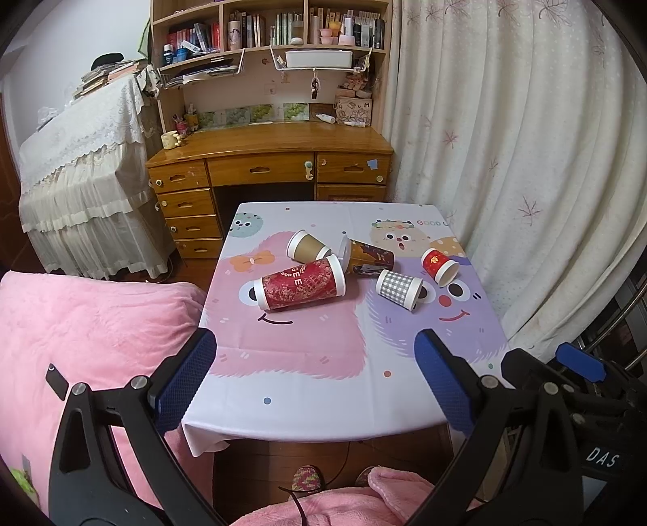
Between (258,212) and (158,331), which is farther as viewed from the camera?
(258,212)

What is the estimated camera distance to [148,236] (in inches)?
58.12

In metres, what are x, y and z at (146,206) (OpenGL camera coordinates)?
(-1.229, 0.384, -1.419)

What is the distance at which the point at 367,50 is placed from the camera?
1227 mm

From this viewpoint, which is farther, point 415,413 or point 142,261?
point 142,261

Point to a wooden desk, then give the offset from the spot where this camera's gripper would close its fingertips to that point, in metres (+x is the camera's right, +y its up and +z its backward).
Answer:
[275,158], offset (-0.264, 0.635, -1.225)

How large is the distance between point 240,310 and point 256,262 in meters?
0.168

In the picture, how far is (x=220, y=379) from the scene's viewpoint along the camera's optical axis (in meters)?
0.431

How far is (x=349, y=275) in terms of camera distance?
65.6 centimetres

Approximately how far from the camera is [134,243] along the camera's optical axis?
1516 mm

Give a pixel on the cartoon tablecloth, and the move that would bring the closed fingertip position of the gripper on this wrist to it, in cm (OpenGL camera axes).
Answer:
[324,364], offset (0.7, -17.3, -34.3)

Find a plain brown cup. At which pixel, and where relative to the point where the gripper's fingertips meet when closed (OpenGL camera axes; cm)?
(307,246), offset (-3.3, 7.4, -50.1)

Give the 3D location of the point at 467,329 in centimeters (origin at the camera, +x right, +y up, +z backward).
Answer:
(36.2, -16.9, -52.7)

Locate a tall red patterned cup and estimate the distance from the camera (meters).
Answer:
[301,284], 0.549 meters

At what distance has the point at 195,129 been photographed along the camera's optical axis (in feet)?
5.658

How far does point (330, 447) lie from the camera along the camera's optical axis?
0.919 m

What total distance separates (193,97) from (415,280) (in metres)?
2.188

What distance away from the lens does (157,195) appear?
1.394 m

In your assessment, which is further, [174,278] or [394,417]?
[174,278]

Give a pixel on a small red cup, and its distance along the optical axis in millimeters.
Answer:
(439,265), 616 millimeters

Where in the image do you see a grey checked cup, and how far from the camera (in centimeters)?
[398, 288], 56.3 centimeters

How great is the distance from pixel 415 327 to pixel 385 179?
114.5cm

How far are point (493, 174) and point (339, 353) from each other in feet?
2.359
